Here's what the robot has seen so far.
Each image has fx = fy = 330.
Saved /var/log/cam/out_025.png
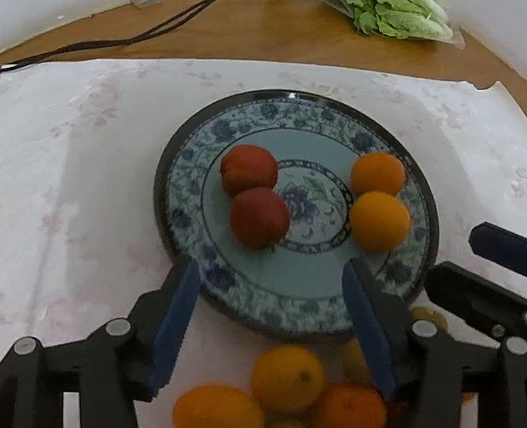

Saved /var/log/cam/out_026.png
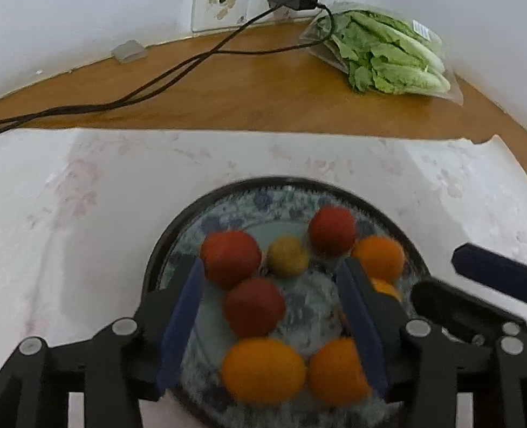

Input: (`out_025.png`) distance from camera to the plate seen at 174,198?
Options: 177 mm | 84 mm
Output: 177 mm
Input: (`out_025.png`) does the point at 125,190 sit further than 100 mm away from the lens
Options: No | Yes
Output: Yes
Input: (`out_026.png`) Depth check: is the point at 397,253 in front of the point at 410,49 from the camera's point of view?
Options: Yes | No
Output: Yes
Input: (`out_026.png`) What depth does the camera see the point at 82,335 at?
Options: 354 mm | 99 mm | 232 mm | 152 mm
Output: 152 mm
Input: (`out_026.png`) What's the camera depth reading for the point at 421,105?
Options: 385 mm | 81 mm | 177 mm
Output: 385 mm
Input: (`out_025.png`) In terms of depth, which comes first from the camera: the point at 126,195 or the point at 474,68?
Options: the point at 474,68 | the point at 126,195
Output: the point at 126,195
